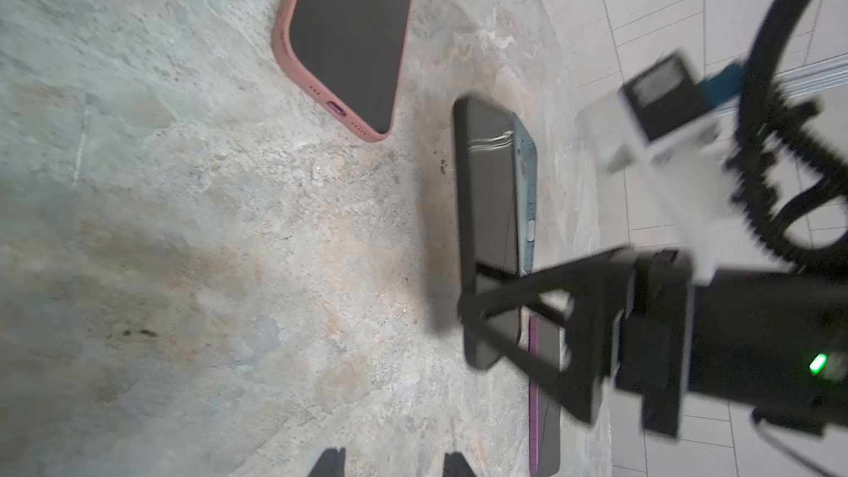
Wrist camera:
the purple case seen at (545, 419) lateral position vs fingertips	right 0.154 m
the pink case seen at (347, 20) lateral position vs fingertips	left 0.021 m
the purple case seen at (545, 419) forward offset from the jaw tips along the gripper's pointing direction	0.197 m
